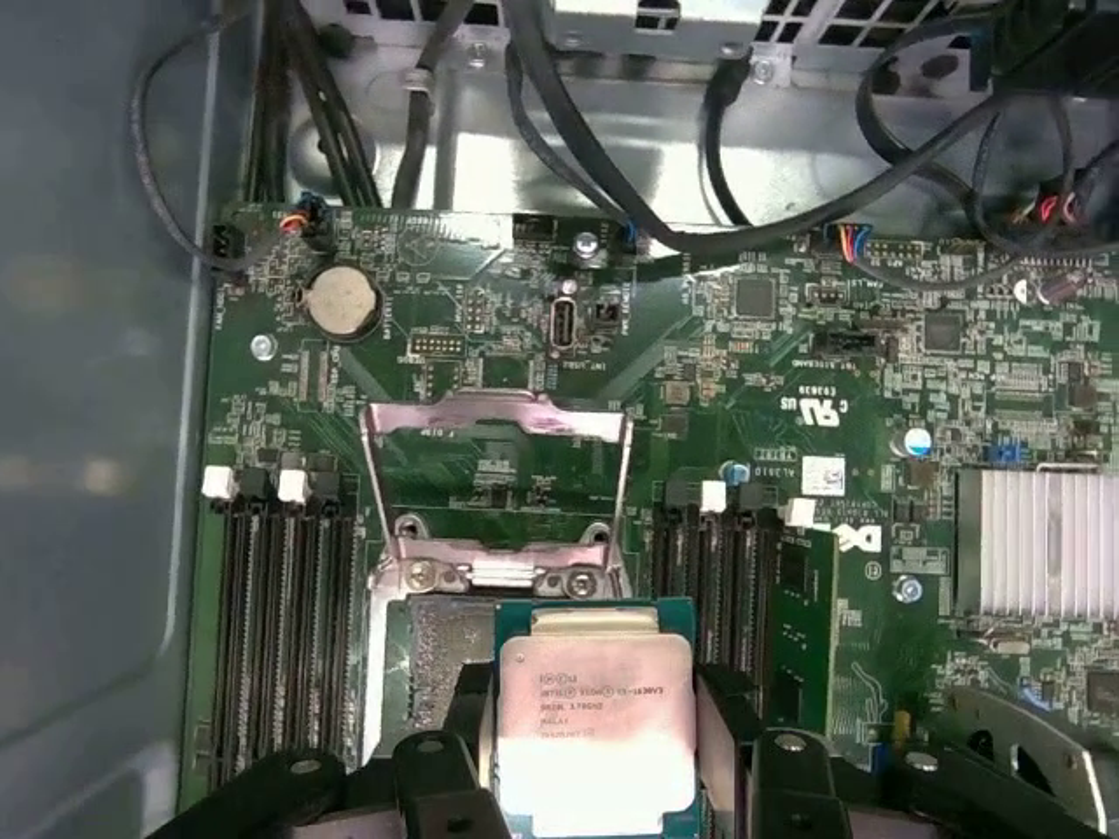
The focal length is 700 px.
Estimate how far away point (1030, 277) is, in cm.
21.2
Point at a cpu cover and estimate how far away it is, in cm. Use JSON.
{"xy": [493, 478], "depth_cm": 20.5}
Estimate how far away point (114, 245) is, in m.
0.163
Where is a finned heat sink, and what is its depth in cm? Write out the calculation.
Location: (1041, 544)
Opposite edges: (1049, 472), (1049, 616)
Size in the image = 616 - 472 = 144 px
True size ≈ 4.1 cm
Distance from the camera = focal length · true size / size in the image = 700 · 4.1 / 144 = 19.9 cm
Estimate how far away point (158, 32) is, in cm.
17.5
